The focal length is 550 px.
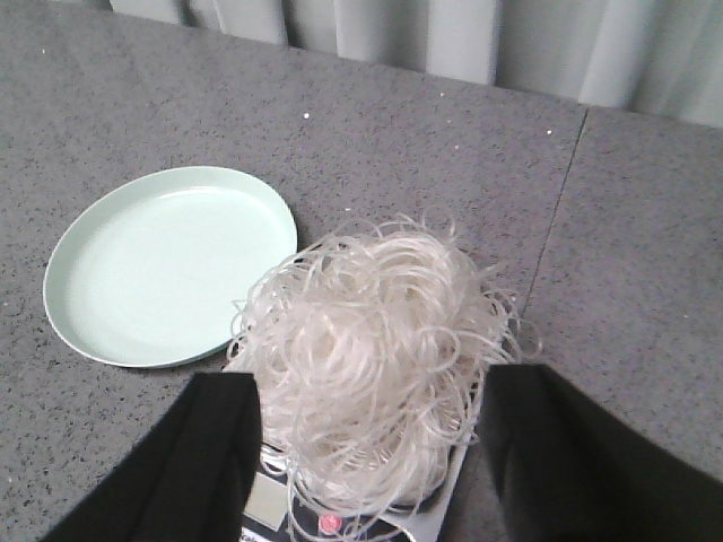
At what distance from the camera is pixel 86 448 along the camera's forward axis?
0.35 metres

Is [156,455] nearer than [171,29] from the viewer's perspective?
Yes

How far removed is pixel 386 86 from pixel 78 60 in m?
0.34

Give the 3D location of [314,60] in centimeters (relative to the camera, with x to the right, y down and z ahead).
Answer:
(-4.6, -20.8, 58.7)

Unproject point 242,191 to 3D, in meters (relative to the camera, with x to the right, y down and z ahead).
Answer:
(-0.095, -0.054, 0.454)

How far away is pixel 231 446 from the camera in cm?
8.6

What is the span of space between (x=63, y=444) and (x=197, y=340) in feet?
0.33

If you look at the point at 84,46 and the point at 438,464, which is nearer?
the point at 438,464

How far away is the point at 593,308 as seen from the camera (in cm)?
38.5

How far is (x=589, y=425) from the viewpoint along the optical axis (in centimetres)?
8.8

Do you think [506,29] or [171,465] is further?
[506,29]

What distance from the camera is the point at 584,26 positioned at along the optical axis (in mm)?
487

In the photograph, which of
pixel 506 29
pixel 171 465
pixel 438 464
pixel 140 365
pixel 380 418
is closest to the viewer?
pixel 171 465

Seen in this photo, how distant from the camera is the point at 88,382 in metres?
0.37

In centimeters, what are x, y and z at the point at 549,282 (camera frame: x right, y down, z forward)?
(13.7, 1.8, 40.0)

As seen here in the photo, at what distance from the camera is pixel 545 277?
0.40 m

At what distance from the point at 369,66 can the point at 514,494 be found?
540 millimetres

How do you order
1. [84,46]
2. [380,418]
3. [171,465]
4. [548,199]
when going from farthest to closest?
[84,46] → [548,199] → [380,418] → [171,465]

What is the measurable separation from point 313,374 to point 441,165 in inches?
10.61

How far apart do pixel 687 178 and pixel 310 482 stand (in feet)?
1.24

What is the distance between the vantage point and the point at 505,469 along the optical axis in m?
0.09

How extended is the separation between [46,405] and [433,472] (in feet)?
0.83

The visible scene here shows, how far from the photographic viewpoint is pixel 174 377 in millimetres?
370
